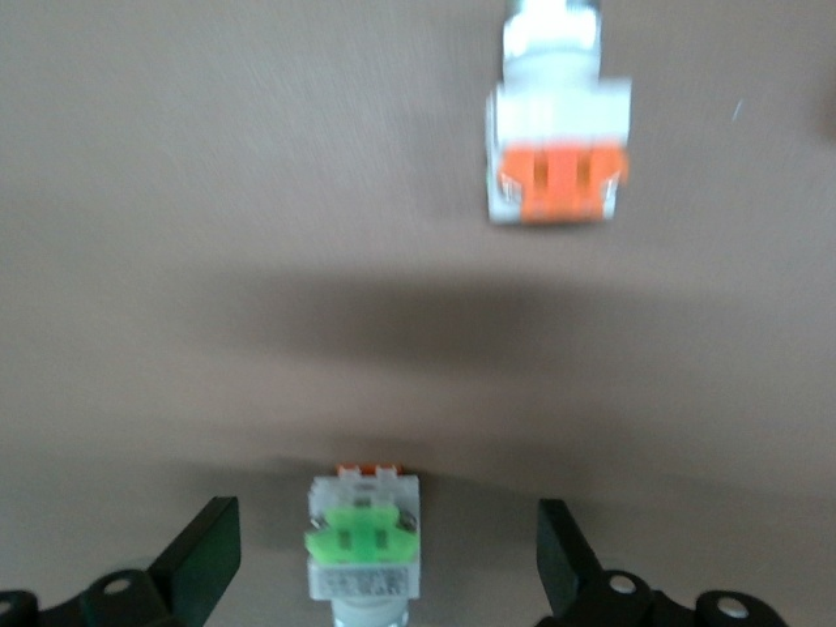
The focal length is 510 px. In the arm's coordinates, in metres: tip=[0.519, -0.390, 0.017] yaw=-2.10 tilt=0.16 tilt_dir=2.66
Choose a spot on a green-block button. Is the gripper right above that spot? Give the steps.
Green-block button: pixel (362, 555)
Going straight down, the gripper lands at: (390, 508)
Error right in the image ≈ -0.010 m
Error up in the image ≈ -0.015 m
Image right, in the arm's axes = (cos(yaw), sin(yaw)) = (cos(-2.10), sin(-2.10)) = (-0.505, -0.863)
Image up, in the arm's axes = (-sin(yaw), cos(yaw)) = (0.863, -0.505)
Move = error right * image right + error up * image up = -0.010 * (-0.505, -0.863) + (-0.015) * (0.863, -0.505) = (-0.008, 0.016) m
Target = tip + move = (0.519, -0.390) + (-0.008, 0.016) = (0.511, -0.374) m
Length of the move = sqrt((-0.008)^2 + 0.016^2) = 0.018 m
Lined up (within 0.02 m)? 0.018 < 0.02, so yes
